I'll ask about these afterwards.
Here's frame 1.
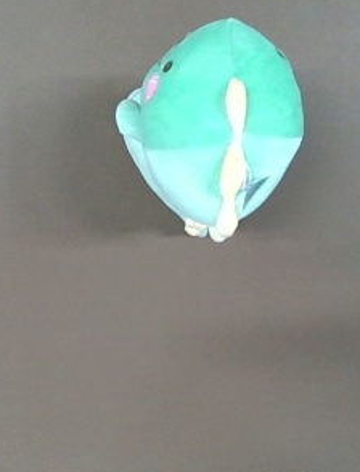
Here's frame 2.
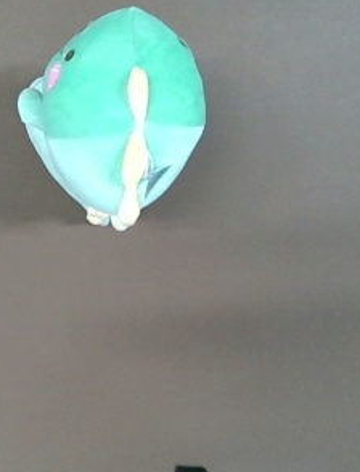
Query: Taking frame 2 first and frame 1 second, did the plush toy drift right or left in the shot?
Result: right
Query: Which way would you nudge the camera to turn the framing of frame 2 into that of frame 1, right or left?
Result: left
